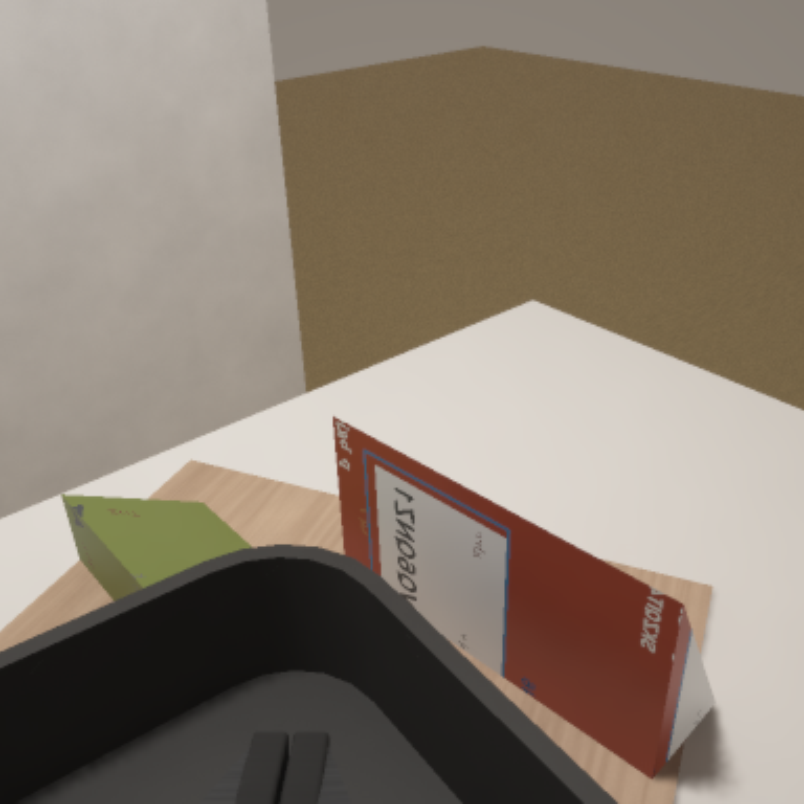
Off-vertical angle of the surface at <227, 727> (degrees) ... 90 degrees
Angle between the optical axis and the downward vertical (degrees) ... 59 degrees
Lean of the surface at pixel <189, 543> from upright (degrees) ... 60 degrees
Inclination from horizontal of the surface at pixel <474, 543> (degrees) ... 90 degrees
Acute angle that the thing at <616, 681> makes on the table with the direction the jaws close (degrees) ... 44 degrees
